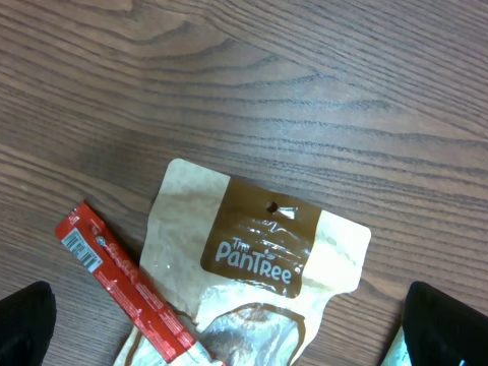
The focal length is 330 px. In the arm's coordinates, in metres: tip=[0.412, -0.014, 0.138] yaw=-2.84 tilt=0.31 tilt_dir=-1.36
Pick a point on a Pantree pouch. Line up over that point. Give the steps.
Pantree pouch: pixel (250, 255)
Where the gripper would land: (216, 206)
Offset right in the image ≈ 0.022 m
Offset up in the image ≈ -0.032 m
Image right, in the arm's axes = (cos(yaw), sin(yaw)) = (cos(-2.84), sin(-2.84)) = (-0.955, -0.297)
Image up, in the arm's axes = (-sin(yaw), cos(yaw)) = (0.297, -0.955)
Move = offset right × image right + offset up × image up = 0.022 × (-0.955, -0.297) + (-0.032) × (0.297, -0.955) = (-0.031, 0.024) m
Target = tip + move = (0.412, -0.014) + (-0.031, 0.024) = (0.381, 0.010) m
Length of the move = √((-0.031)² + 0.024²) = 0.039 m
Lined up to begin with (within 0.02 m)? 0.039 ≥ 0.02, so no
